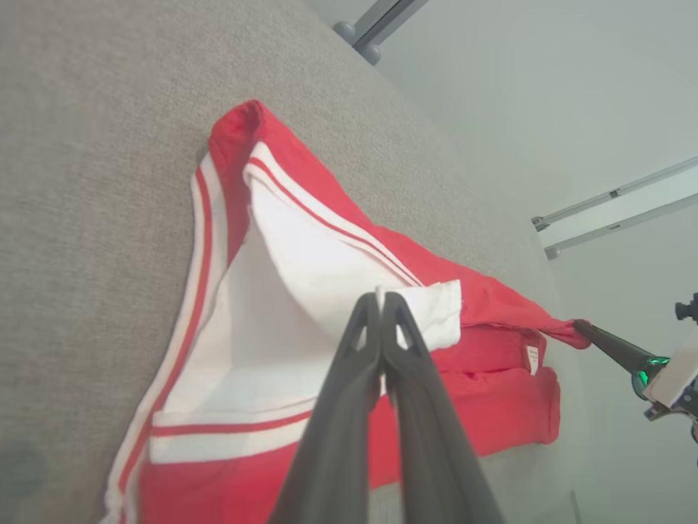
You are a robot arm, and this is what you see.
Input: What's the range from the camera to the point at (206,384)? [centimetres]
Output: It's 15.2 cm away.
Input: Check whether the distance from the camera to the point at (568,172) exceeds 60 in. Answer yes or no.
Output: No.
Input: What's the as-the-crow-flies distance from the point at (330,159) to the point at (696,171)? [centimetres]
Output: Just about 134.5 cm.
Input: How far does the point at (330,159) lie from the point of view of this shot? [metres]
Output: The depth is 0.256 m.
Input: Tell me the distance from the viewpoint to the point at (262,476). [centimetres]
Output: 15.1 cm, roughly.
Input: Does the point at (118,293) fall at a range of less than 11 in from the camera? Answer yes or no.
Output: Yes.
